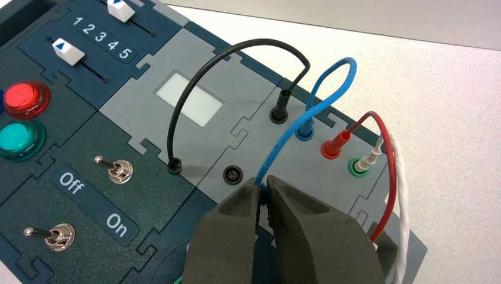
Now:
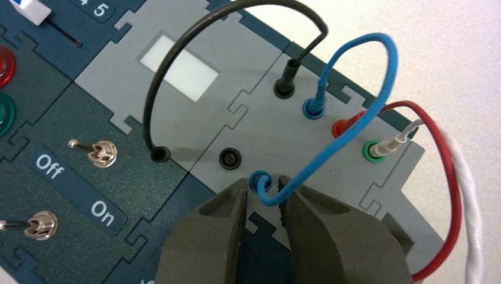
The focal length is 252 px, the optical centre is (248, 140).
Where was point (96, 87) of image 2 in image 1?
[117, 115]
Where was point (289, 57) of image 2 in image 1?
[281, 89]
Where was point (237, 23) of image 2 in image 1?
[238, 63]
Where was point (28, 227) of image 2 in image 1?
[48, 236]
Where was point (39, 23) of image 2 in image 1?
[74, 64]
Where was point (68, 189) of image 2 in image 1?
[86, 203]
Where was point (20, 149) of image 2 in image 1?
[47, 168]
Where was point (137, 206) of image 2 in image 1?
[149, 218]
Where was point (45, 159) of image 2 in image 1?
[68, 176]
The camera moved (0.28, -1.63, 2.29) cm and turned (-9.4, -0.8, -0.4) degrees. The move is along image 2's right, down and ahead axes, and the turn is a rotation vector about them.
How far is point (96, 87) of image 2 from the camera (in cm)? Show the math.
In image 1: (117, 115)
Lens distortion: small
With the camera's turn undone = (117, 115) rotated by (9.4, 0.8, 0.4) degrees = (118, 72)
Shift in x = 118 - 96 = 22 px
Pixels from centre = 118 - 248 = -130 px
Depth = (focal length * move right - pixels from centre * move ahead) / shift = (252 * 0.28 - (-130) * 2.29) / 22 = (70.56 - (-297.7)) / 22 = 368.26 / 22 = 16.7 cm
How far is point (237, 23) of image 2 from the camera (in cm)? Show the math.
In image 1: (238, 63)
Lens distortion: small
With the camera's turn undone = (238, 63) rotated by (9.4, 0.8, 0.4) degrees = (242, 15)
Shift in y = 15 - 23 = -8 px, too small to triangulate
Depth by eye ≈ 17.1 cm
